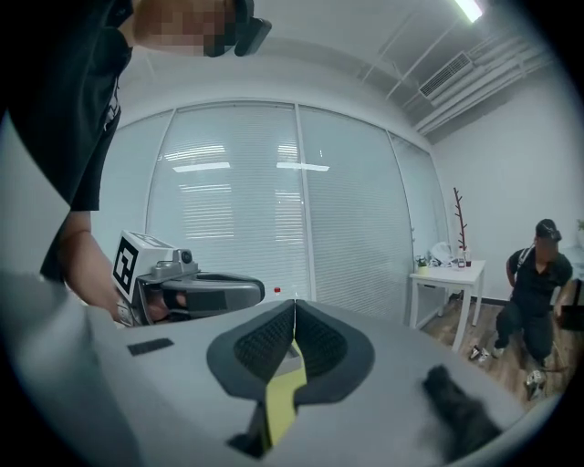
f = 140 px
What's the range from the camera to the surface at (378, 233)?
106.0 cm
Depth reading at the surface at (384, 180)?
114.3 cm
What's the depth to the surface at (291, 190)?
92.5 cm
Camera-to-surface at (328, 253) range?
93.9 cm
